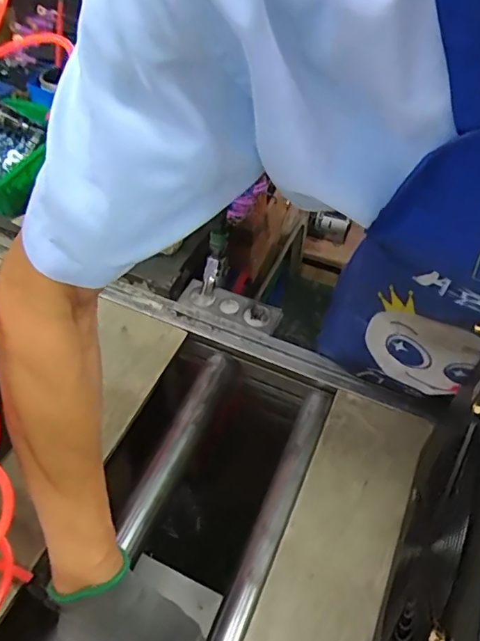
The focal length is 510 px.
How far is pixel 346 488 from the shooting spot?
604 mm

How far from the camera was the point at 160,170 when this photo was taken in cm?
26.9

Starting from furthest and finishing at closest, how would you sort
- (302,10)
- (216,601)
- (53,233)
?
(216,601) > (53,233) > (302,10)

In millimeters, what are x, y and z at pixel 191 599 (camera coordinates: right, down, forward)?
(-67, 385, 721)

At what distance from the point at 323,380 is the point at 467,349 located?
245 millimetres

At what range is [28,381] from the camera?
0.351 m

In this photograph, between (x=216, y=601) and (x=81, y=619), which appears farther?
(x=216, y=601)

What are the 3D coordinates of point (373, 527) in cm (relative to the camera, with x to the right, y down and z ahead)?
(14.6, 22.7, 57.5)

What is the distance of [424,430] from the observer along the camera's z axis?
639 mm

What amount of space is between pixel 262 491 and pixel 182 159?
40.53 inches

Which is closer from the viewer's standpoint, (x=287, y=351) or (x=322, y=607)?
(x=322, y=607)

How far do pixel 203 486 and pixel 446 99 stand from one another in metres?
0.994

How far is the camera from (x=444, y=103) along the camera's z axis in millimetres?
218

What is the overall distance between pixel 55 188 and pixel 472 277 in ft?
0.861

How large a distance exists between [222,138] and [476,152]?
12.3cm

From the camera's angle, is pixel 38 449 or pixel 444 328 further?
pixel 444 328

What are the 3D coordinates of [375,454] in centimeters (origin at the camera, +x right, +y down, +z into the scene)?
(16.3, 16.1, 62.8)

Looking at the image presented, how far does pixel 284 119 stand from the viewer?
240mm

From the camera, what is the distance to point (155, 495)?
23.96 inches

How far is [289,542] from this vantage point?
56.0 cm

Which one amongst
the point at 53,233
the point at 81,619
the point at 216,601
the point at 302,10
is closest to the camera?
the point at 302,10

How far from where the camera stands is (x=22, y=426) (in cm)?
36.6

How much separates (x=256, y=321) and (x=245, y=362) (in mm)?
64
